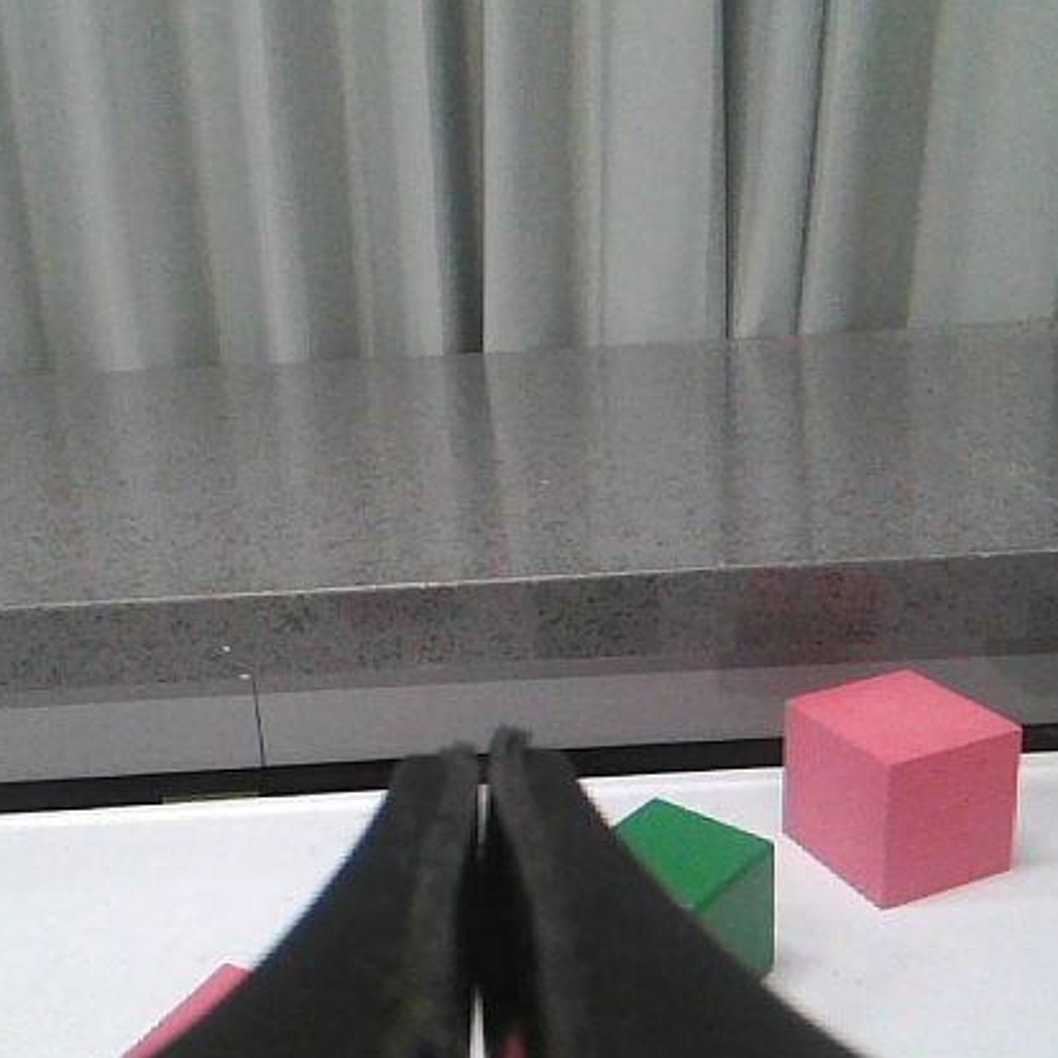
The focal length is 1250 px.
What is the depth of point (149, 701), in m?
0.552
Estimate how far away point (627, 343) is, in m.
1.146
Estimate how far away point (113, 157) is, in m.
1.081
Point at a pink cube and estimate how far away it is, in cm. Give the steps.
Location: (900, 767)
Edge pixels: (785, 788), (1015, 788)
Span in the image = 1015 - 785 = 230 px
Actual span ≈ 8.2 cm
Depth = focal length * actual span / span in the image = 1250 * 8.2 / 230 = 44.6 cm
